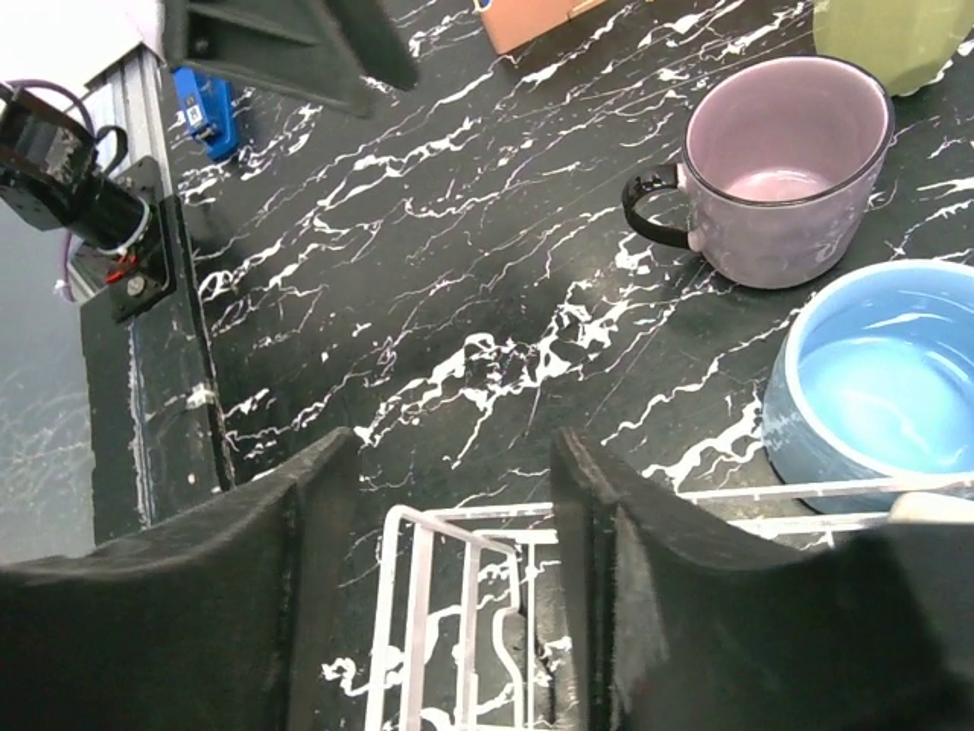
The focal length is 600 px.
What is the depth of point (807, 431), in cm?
23.3
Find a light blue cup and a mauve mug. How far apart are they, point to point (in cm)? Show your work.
Light blue cup: pixel (871, 389), depth ~ 29.5 cm
Mauve mug: pixel (786, 143), depth ~ 32.2 cm
Gap in the image plane ~ 13.5 cm
Depth gap = 32.2 - 29.5 = 2.7 cm
Straight-line distance = sqrt(gap in the image plane**2 + depth gap**2) = sqrt(13.5**2 + 2.7**2) = 13.8 cm
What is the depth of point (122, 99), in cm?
71.6
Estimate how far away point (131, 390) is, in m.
0.51
